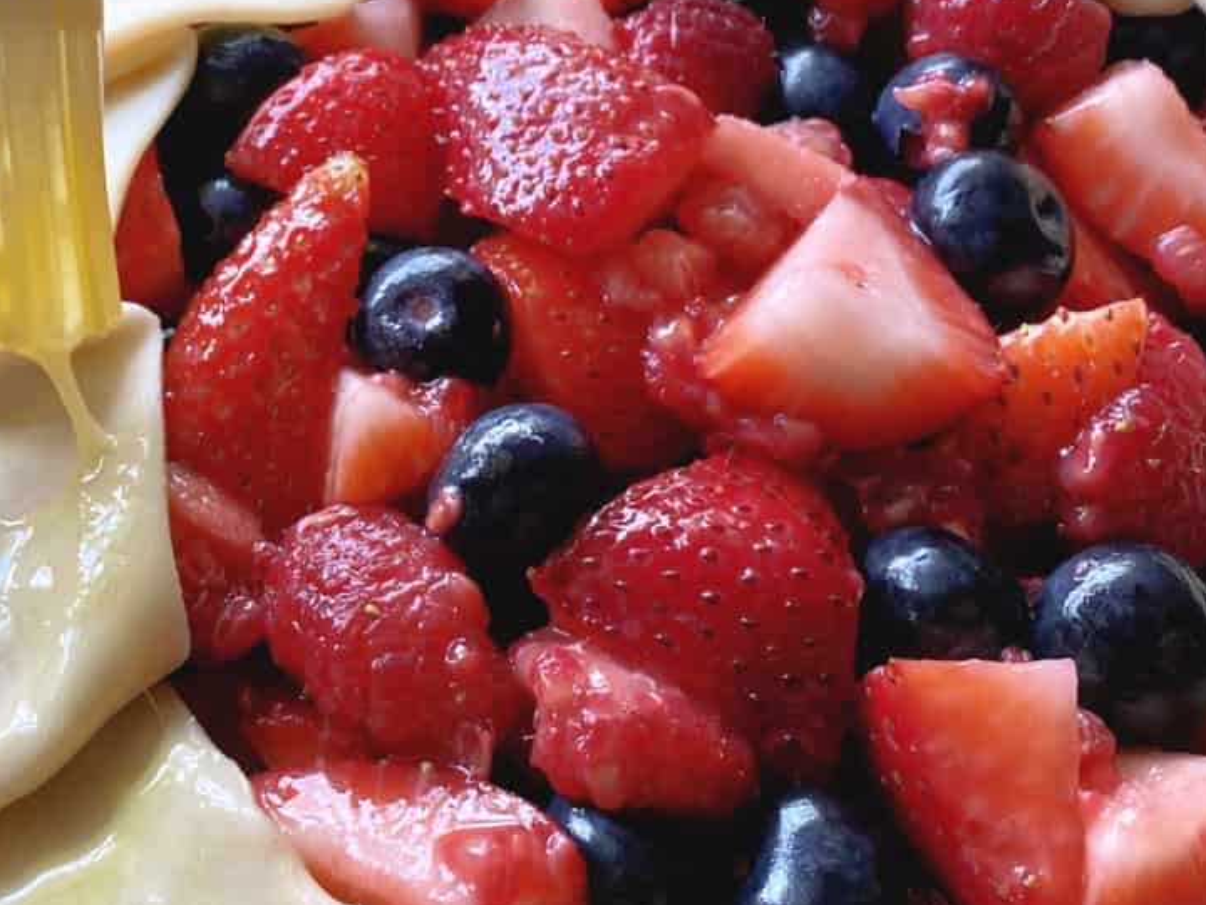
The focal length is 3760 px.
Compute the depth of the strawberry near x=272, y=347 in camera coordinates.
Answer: 323 mm
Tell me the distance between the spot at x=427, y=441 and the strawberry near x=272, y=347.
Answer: 16 mm
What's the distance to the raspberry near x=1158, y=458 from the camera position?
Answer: 314 mm
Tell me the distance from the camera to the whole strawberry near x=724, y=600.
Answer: 302 mm
